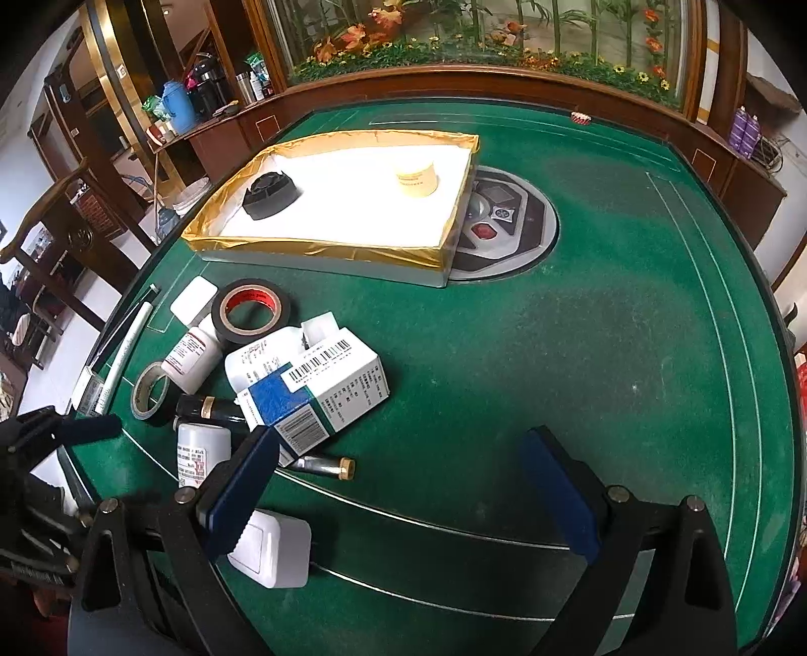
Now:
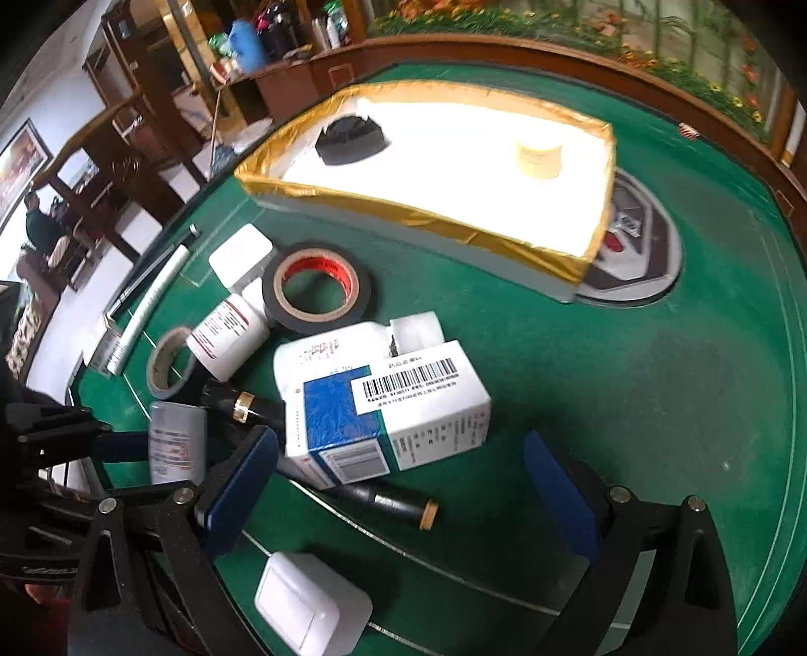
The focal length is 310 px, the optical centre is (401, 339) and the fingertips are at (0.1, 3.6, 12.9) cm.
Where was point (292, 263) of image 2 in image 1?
[231, 297]
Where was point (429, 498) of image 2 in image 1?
[343, 455]
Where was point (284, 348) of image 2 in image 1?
[230, 355]
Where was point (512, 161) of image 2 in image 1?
[397, 187]
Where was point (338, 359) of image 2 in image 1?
[268, 355]
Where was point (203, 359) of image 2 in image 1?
[174, 377]
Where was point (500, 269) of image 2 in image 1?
[384, 274]
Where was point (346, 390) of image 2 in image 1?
[279, 382]
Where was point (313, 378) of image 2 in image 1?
[255, 381]
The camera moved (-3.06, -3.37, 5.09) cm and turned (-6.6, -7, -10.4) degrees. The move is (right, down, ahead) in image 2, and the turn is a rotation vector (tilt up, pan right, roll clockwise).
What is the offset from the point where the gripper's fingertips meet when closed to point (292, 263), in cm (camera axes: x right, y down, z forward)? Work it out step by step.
In image 1: (231, 297)
Lens distortion: too large to triangulate
Estimated depth ≈ 16.4 cm
Right of the camera ≈ -6.2 cm
Down from the camera ≈ -4.3 cm
Offset = (right, down, depth) − fingertips = (-6.2, -4.3, 16.4) − (0.1, 3.6, 12.9) = (-6.3, -7.9, 3.5) cm
Between the fingers? no
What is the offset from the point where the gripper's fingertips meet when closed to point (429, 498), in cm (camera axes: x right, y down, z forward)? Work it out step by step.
In image 1: (343, 455)
Lens distortion: too large to triangulate
Estimated depth ≈ 12.5 cm
Right of the camera ≈ 1.3 cm
Down from the camera ≈ 7.1 cm
Offset = (right, down, depth) − fingertips = (1.3, 7.1, 12.5) − (0.1, 3.6, 12.9) = (1.2, 3.5, -0.4) cm
Between the fingers? no
